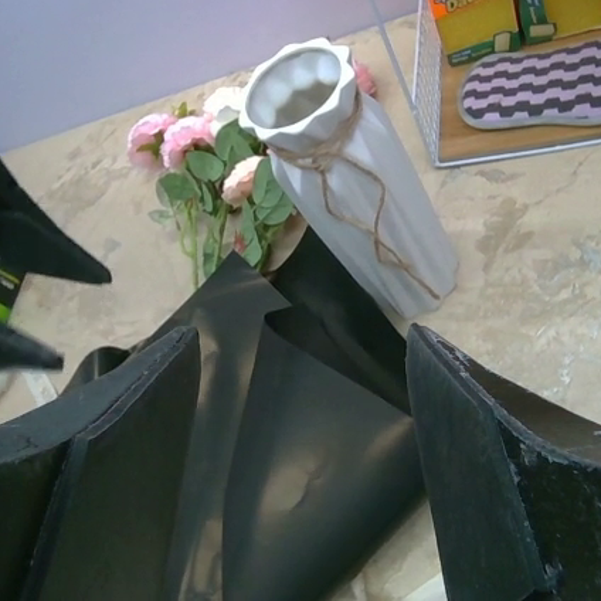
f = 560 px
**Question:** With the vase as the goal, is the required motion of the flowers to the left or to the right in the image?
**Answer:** right

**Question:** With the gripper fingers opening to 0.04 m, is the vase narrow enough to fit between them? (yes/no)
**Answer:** no

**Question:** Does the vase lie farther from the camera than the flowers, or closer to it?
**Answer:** closer

